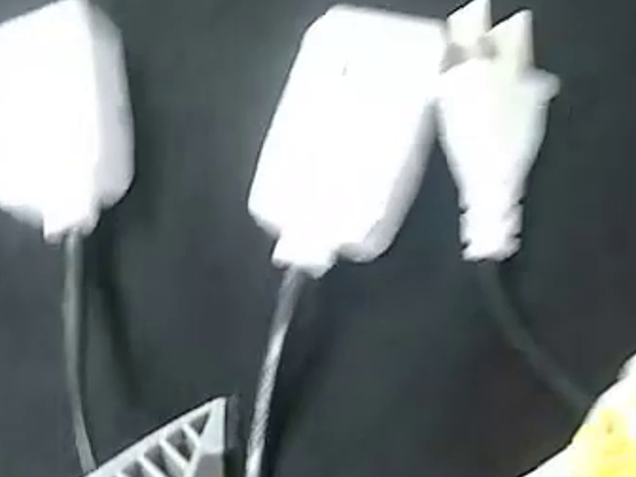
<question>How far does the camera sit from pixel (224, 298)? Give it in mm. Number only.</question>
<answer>193</answer>
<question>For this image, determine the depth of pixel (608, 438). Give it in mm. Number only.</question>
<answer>117</answer>
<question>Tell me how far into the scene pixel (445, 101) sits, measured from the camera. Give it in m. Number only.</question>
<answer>0.177</answer>
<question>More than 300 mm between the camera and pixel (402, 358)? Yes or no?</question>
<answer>No.</answer>
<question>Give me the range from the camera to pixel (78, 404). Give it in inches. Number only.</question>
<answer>7.5</answer>
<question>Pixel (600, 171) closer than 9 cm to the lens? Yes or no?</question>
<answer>No.</answer>
